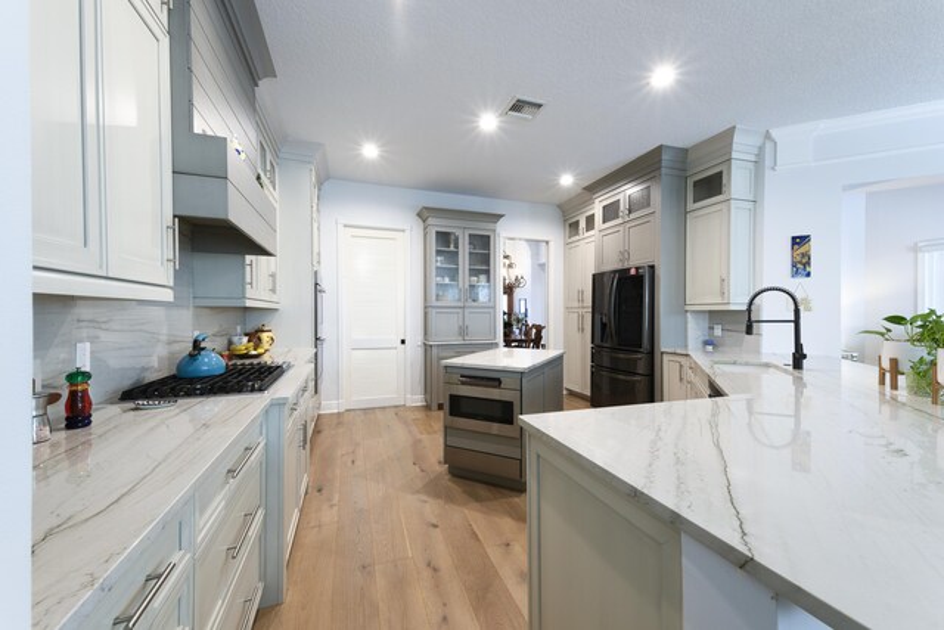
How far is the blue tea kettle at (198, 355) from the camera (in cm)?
181.1
